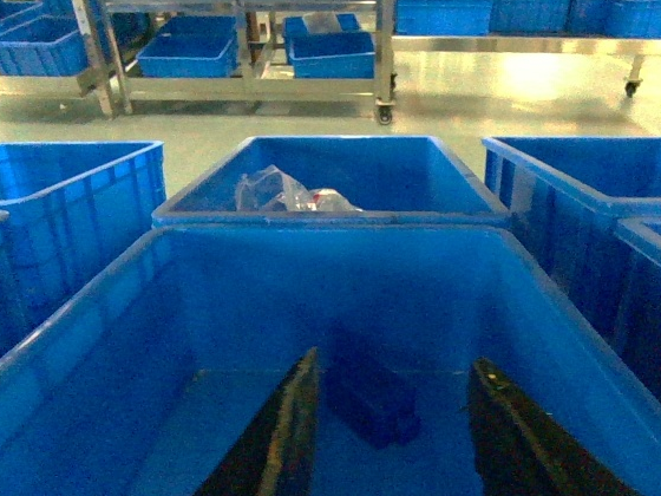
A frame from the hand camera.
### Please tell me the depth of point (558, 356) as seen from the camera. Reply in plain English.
Maybe 27.4 cm.

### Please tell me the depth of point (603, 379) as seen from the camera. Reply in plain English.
Maybe 22.3 cm.

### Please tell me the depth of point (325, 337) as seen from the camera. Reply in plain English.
Maybe 46.8 cm.

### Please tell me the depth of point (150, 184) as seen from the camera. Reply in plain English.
Maybe 84.6 cm.

